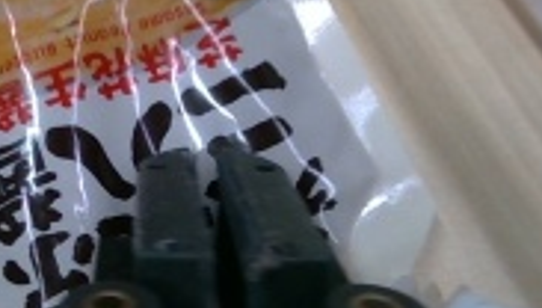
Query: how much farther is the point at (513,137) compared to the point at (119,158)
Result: About 1.4 in
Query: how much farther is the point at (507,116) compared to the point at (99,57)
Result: About 0.8 in
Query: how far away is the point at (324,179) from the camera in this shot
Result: About 4.5 in
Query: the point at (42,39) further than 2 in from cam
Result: Yep
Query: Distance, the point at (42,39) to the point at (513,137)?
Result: About 3.5 in
